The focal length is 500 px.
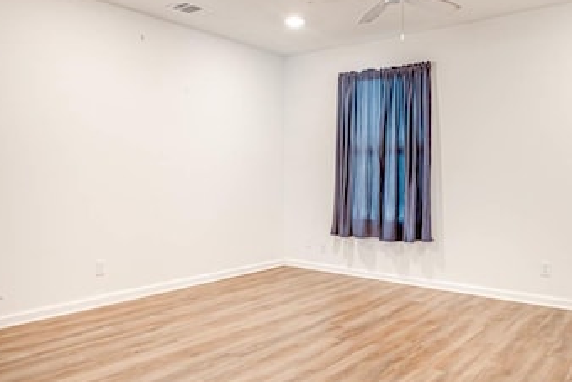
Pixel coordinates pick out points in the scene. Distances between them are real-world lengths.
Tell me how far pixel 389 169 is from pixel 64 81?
3.29 meters

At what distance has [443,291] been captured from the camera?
16.8 feet

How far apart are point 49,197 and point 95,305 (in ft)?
3.36

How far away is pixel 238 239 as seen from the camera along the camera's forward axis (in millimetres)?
5941

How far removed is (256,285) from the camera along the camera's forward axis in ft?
17.7

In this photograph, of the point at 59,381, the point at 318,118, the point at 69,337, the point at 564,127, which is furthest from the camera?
the point at 318,118

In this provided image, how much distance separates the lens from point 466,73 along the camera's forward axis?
16.5ft

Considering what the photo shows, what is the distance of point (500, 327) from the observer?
12.9 ft

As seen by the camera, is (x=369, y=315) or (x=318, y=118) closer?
(x=369, y=315)

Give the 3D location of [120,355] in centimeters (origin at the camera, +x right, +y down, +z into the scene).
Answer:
(-107, 106, 333)

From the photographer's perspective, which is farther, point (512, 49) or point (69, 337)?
point (512, 49)

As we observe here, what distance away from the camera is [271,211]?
6.40 metres

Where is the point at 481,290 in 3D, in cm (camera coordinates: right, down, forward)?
(194, 97, 495)

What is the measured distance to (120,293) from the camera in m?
4.69

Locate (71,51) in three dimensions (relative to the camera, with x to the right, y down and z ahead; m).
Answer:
(-1.83, -1.20, 4.31)

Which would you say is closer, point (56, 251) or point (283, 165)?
point (56, 251)

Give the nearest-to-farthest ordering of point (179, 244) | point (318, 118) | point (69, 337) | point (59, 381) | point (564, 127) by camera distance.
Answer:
point (59, 381), point (69, 337), point (564, 127), point (179, 244), point (318, 118)

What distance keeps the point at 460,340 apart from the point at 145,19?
13.1 feet

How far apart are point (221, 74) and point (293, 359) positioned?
348cm

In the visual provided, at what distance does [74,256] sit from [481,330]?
3.38 m

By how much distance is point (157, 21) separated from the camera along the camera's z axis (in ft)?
16.3

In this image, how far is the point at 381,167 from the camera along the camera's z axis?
18.3 ft

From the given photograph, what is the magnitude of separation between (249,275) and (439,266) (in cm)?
215
